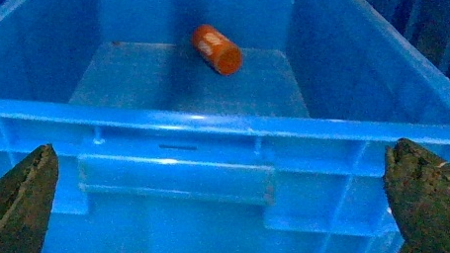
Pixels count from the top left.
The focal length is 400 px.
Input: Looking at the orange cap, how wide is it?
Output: 4.2 cm.
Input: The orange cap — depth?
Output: 55.0 cm.
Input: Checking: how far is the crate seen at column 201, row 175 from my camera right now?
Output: 20.2 cm.
